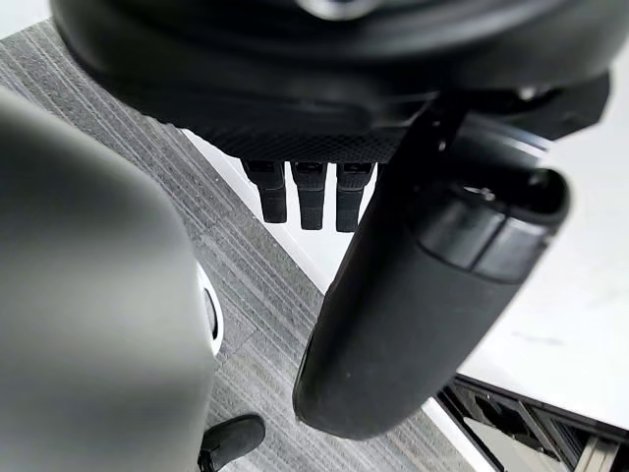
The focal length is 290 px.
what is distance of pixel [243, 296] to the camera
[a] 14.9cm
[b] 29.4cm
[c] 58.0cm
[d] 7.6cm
c
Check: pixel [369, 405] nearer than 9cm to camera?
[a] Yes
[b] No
a
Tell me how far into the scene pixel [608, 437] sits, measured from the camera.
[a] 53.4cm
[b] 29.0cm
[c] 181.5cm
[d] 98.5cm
b
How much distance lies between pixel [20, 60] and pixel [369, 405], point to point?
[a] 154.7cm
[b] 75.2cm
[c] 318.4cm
b
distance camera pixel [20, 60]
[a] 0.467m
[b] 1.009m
a
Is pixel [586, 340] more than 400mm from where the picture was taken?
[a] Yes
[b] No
b
